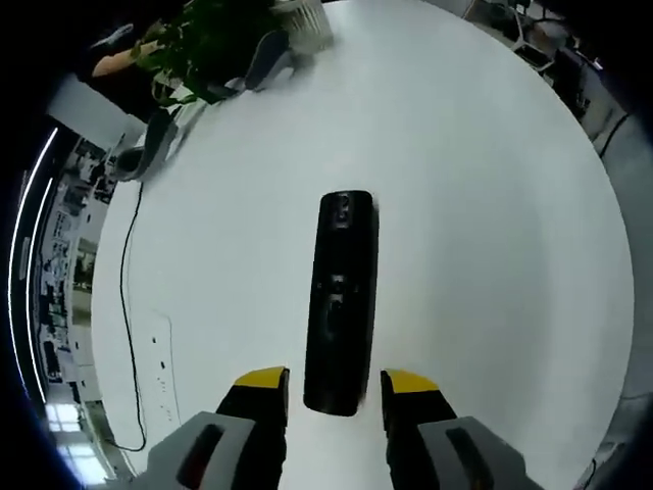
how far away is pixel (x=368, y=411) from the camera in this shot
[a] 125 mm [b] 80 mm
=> a
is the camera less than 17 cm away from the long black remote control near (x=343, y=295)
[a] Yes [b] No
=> a
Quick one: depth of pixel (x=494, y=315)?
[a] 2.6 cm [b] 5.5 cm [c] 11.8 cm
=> c
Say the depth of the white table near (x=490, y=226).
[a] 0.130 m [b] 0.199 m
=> a
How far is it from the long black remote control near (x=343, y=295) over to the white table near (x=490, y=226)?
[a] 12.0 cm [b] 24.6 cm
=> a
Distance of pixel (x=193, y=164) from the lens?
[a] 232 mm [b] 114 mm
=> a
